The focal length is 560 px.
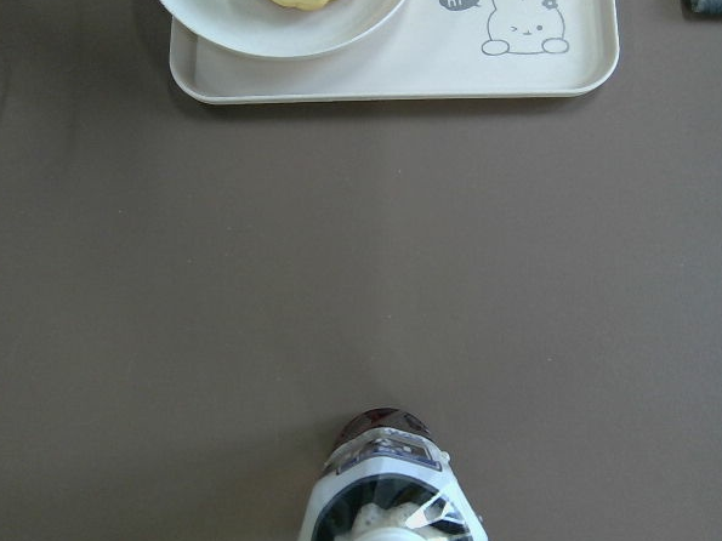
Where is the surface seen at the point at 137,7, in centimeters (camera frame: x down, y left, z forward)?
(-19.3, 16.4, 40.8)

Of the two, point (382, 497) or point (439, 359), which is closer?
point (382, 497)

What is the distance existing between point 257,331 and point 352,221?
0.096 m

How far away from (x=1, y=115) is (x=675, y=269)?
0.475 meters

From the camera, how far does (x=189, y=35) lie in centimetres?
39.8

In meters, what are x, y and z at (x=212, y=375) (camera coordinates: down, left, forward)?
(0.068, 0.096, 0.362)

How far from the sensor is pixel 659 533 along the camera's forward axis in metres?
0.337

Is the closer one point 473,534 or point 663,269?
point 473,534

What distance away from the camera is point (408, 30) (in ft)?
1.294

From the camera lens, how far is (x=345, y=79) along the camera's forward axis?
39.0cm

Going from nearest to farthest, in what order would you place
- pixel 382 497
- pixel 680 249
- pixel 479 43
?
1. pixel 382 497
2. pixel 680 249
3. pixel 479 43

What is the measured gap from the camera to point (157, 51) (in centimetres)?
40.1

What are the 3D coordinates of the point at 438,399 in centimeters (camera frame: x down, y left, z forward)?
(8.1, -4.9, 35.4)

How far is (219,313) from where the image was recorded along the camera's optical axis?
36.9 cm

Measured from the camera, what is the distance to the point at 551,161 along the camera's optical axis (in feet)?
1.238

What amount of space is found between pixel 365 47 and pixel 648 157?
0.675 ft

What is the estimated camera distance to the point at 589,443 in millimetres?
347

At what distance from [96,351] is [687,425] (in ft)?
1.237

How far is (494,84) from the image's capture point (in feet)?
1.264

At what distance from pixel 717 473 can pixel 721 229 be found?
0.152 m

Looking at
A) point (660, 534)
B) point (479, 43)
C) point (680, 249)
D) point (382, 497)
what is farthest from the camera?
point (479, 43)

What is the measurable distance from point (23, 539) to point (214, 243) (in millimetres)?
220
